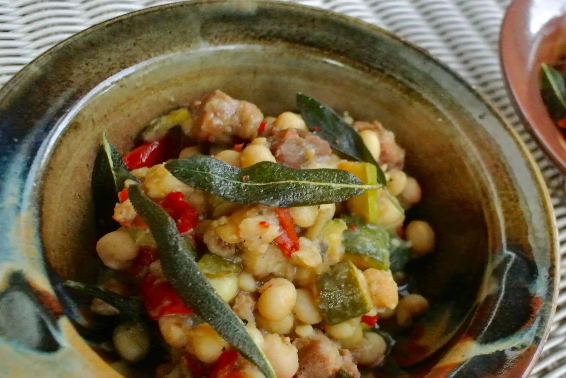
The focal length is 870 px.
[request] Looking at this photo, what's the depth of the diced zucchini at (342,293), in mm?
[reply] 252 mm or so.
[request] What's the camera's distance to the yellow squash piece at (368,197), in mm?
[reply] About 267 mm from the camera.
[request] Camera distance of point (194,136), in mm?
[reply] The camera is 270 mm from point (194,136).
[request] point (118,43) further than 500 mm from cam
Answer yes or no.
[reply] no
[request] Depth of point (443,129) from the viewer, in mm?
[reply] It's 288 mm away.
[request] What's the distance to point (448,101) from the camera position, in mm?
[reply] It's roughly 288 mm from the lens.
